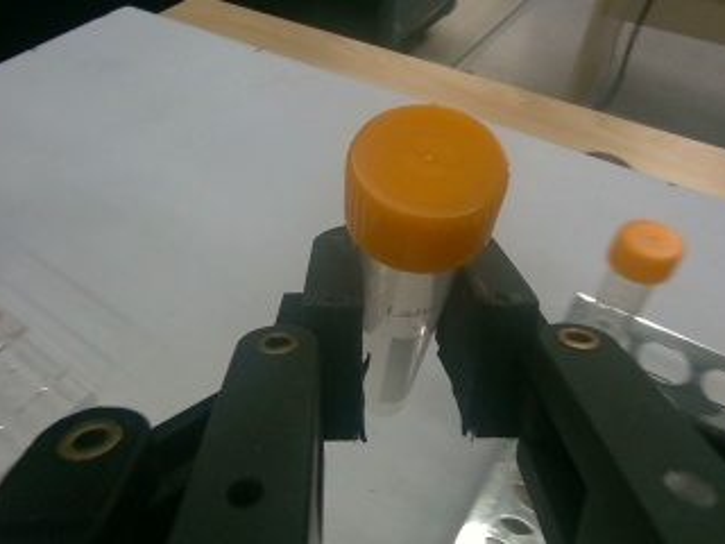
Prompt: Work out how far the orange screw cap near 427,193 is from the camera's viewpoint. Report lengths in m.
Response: Around 0.056 meters.

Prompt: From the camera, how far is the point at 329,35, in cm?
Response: Around 56.6 centimeters.

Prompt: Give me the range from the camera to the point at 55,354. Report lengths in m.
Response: Around 0.279 meters.

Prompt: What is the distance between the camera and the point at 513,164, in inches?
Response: Around 15.2 inches.

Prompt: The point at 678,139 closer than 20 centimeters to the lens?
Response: No.

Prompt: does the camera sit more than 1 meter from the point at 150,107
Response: No.

